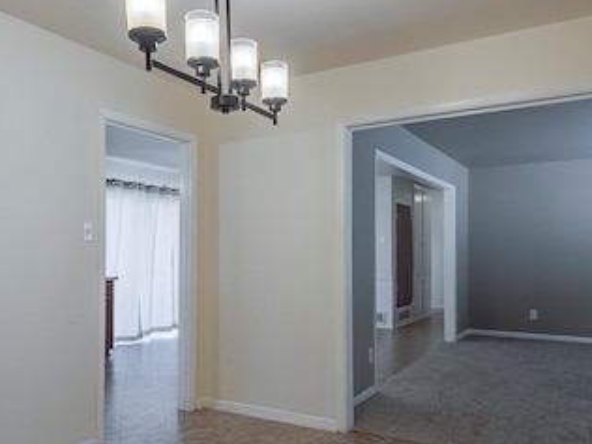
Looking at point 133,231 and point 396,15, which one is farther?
point 133,231

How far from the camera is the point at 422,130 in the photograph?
5.69 meters

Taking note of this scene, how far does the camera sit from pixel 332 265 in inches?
140

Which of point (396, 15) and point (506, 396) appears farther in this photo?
point (506, 396)

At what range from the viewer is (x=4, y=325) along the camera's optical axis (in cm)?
262

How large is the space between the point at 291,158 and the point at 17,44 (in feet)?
5.97

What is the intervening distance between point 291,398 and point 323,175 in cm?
158

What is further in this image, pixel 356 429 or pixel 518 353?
pixel 518 353

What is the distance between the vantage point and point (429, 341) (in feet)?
23.1

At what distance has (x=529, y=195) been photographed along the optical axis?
7.74 m

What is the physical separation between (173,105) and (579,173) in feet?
19.5

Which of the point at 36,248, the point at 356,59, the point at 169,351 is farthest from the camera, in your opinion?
the point at 169,351

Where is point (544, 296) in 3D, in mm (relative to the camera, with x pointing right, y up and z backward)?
(3440, -1071, -7503)

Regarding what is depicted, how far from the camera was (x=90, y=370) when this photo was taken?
3.08m

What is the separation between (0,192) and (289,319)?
2.01 metres

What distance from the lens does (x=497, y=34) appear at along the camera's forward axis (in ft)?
10.3

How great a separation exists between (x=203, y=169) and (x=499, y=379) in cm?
341

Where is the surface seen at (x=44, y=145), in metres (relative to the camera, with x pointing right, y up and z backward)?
(-1.41, 0.42, -2.88)

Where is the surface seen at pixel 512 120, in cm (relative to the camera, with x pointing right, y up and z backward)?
(208, 96, -532)

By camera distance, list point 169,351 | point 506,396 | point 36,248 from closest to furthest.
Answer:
point 36,248, point 506,396, point 169,351

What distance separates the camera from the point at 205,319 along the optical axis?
3.99 metres

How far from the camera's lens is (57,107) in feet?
9.75

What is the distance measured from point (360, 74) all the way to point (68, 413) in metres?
2.80
